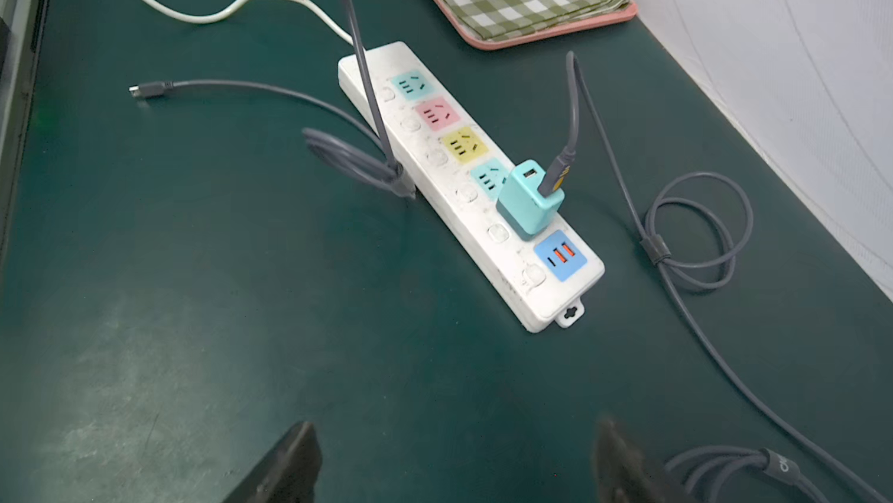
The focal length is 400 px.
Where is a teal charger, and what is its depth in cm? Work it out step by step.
Position in the image: (526, 208)
Edges: (508, 176), (549, 222)
Size in the image = √((549 − 508)² + (222 − 176)²) = 62 px
Physical size ≈ 4.6 cm
Depth = focal length × physical size ÷ size in the image = 400 × 4.6 ÷ 62 = 29.7 cm
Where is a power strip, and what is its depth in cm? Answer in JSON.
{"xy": [542, 272], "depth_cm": 31.4}
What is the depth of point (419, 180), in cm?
35.8
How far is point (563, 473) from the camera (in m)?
0.267
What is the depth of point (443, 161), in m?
0.356
